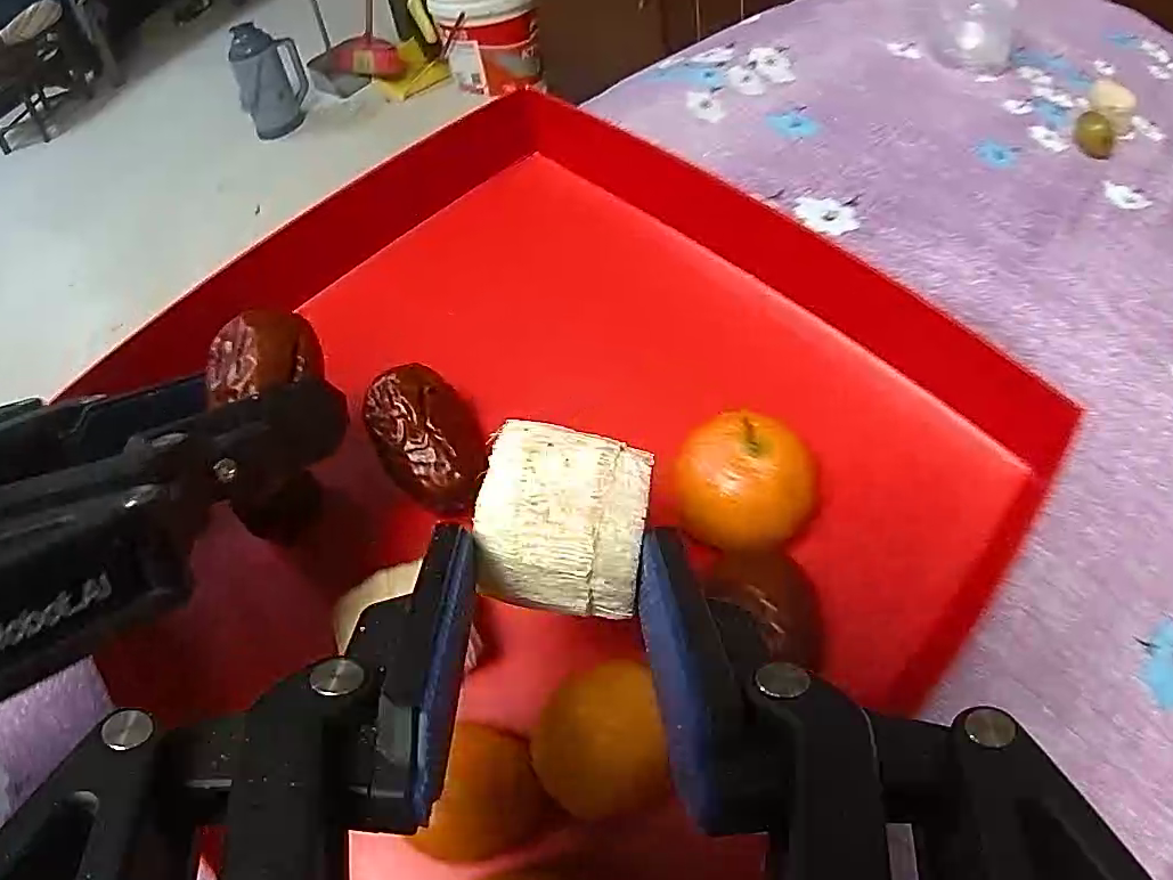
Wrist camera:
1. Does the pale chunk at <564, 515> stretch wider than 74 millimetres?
no
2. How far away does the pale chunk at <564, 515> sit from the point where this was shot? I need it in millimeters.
120
